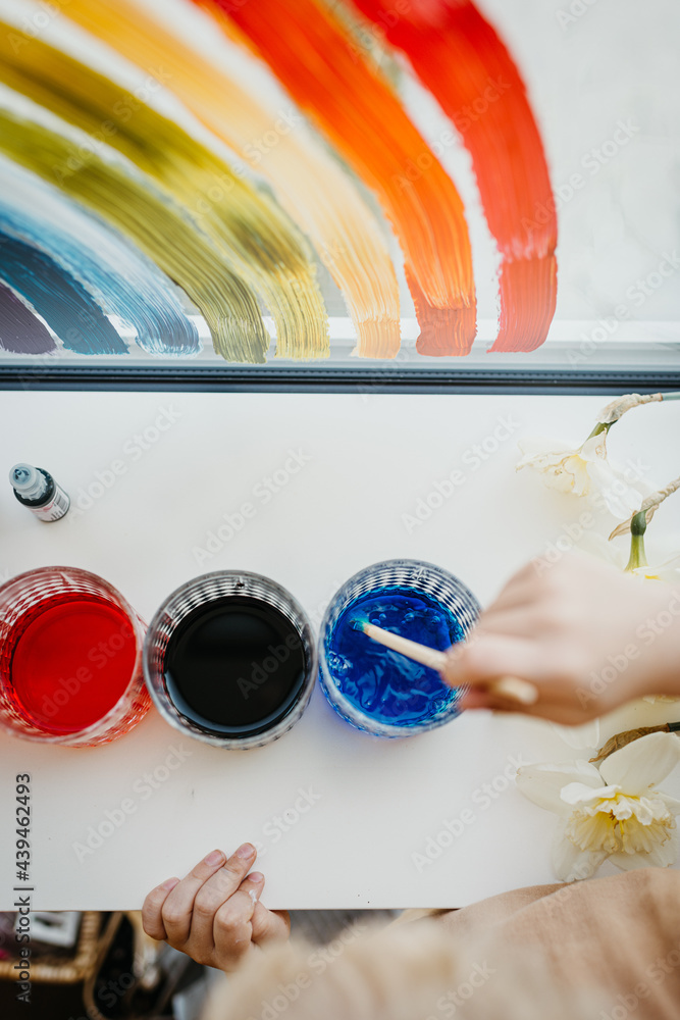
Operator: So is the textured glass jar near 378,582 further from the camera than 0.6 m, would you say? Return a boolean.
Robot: false
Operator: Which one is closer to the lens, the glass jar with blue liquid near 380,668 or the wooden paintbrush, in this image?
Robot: the wooden paintbrush
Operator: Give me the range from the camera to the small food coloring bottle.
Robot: 0.383 m
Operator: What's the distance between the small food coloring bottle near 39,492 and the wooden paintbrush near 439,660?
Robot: 0.236 m
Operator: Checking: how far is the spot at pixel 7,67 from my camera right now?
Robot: 0.366 m
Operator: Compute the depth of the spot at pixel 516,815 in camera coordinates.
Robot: 0.393 m
